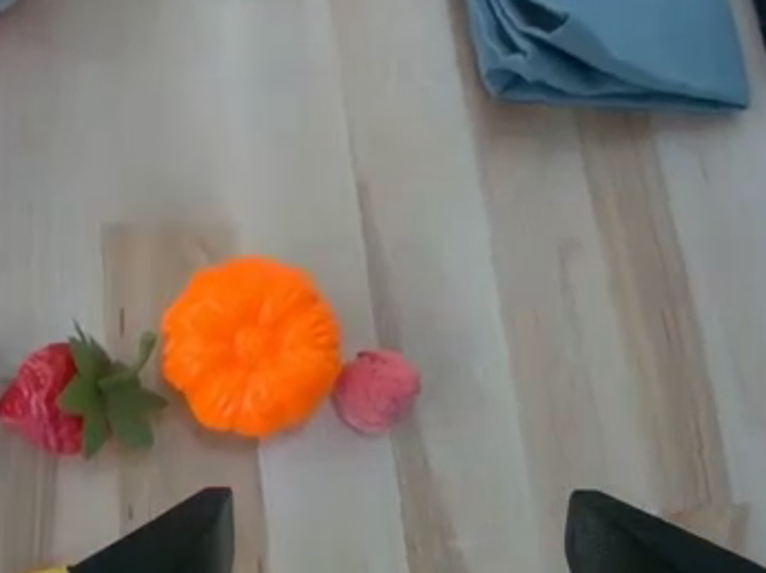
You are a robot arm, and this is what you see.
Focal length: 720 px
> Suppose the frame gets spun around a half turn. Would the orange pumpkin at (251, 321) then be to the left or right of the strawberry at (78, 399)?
Left.
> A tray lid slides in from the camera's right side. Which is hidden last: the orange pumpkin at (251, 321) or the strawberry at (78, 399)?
The strawberry.
